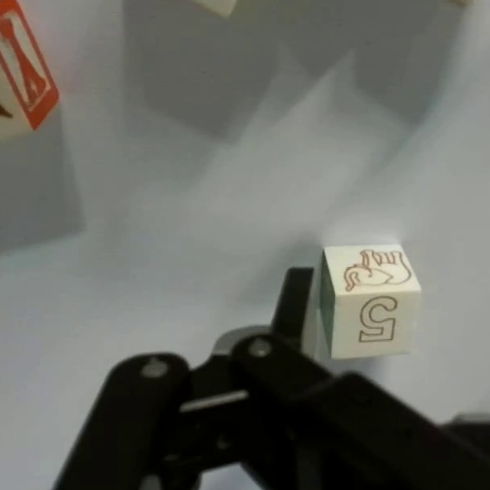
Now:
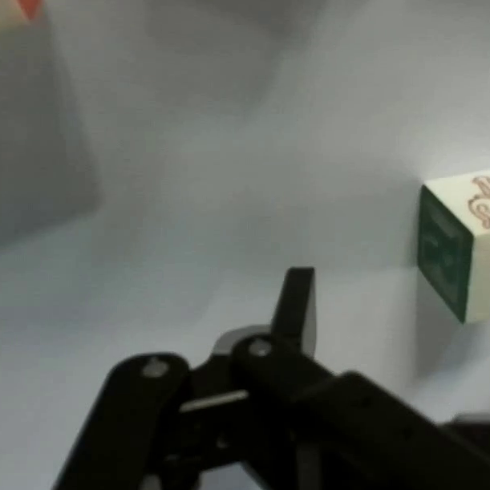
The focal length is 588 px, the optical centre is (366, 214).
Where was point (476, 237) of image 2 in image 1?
[337, 296]
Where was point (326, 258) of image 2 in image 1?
[246, 293]
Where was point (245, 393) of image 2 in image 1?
on the gripper
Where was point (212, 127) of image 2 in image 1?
[166, 190]
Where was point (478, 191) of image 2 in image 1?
[359, 261]
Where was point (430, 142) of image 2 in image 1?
[330, 219]
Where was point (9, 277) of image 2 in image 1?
[16, 271]
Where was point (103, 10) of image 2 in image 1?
[98, 109]
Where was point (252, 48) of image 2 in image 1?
[198, 142]
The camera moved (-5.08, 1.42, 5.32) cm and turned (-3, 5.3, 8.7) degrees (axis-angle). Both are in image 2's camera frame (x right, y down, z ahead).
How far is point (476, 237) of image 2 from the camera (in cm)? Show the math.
Same point in image 1: (337, 296)
Lens distortion: small
With the camera's turn undone = (337, 296) rotated by (3, -5.3, -8.7) degrees = (293, 273)
Shift in x = 293 − 476 = -183 px
Pixels from centre = 293 − 366 = -73 px
Depth = (focal length × move right − pixels from centre × move ahead) / shift = (588 × (-5.08) − (-73) × 5.32) / (-183) = (-2987.04 − (-388.36)) / (-183) = -2598.68 / (-183) = 14.2 cm
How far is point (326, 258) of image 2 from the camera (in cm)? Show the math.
Same point in image 1: (246, 293)
Lens distortion: small
With the camera's turn undone = (246, 293) rotated by (3, -5.3, -8.7) degrees = (201, 285)
Shift in x = 201 − 326 = -125 px
Pixels from centre = 201 − 366 = -165 px
Depth = (focal length × move right − pixels from centre × move ahead) / shift = (588 × (-5.08) − (-165) × 5.32) / (-125) = (-2987.04 − (-877.8)) / (-125) = -2109.24 / (-125) = 16.9 cm
